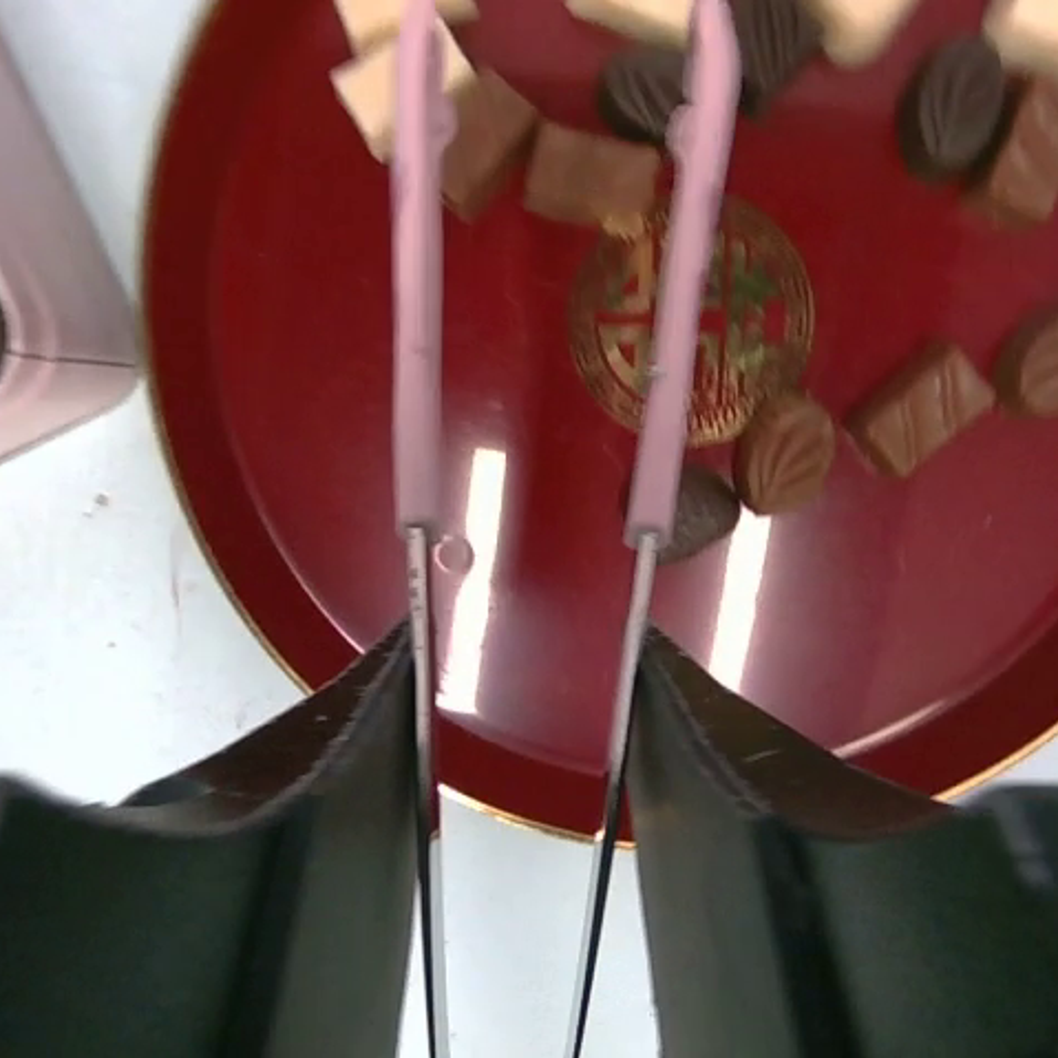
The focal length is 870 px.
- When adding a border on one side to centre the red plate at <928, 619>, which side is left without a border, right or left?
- Left
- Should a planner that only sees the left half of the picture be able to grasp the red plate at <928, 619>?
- No
